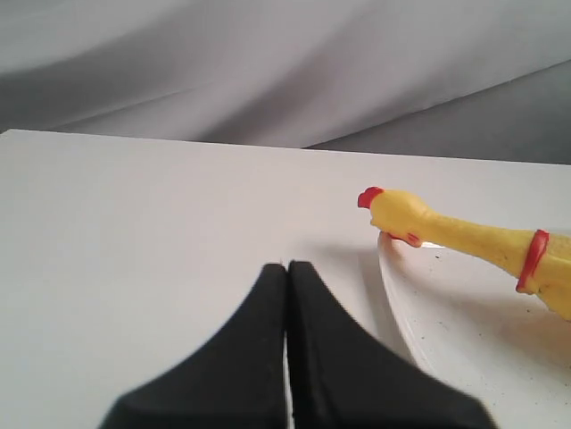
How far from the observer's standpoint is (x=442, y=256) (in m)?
0.43

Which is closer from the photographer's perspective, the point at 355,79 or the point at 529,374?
the point at 529,374

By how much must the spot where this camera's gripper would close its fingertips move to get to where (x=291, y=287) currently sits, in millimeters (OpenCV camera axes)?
(0, -10, -16)

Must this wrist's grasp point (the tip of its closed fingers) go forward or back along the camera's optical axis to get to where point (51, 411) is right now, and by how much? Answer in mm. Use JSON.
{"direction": "forward", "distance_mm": 163}

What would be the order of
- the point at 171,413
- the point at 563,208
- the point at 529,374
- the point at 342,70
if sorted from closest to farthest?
1. the point at 171,413
2. the point at 529,374
3. the point at 563,208
4. the point at 342,70

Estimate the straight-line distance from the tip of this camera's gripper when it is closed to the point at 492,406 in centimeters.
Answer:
24.7

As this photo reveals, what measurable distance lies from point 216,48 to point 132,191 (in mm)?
340

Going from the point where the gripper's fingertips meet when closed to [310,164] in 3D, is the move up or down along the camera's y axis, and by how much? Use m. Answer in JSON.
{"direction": "up", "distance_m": 0.074}

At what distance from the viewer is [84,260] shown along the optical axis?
1.352 ft

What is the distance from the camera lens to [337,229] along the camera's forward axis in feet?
1.53

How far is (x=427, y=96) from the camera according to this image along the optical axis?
2.558 ft

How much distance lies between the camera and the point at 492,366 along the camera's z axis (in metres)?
0.32

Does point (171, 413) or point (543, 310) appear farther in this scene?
point (543, 310)

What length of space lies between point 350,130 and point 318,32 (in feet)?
0.61

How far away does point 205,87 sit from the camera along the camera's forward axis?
790 millimetres

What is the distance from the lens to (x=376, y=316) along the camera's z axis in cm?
36.0

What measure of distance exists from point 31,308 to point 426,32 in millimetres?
671

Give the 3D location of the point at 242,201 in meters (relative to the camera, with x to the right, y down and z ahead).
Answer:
(-0.048, 0.008, 0.512)

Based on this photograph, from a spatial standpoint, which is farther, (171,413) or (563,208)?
(563,208)

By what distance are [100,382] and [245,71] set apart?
583 millimetres

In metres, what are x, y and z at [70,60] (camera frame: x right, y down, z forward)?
(-0.371, -0.234, 0.775)

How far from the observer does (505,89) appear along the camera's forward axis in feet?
2.52

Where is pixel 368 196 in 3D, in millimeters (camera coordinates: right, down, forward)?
(81, 2, 415)

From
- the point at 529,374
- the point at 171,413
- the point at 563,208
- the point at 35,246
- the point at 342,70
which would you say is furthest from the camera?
the point at 342,70

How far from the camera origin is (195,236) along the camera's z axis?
1.475ft

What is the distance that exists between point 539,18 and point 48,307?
2.563 feet

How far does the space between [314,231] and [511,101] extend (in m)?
0.52
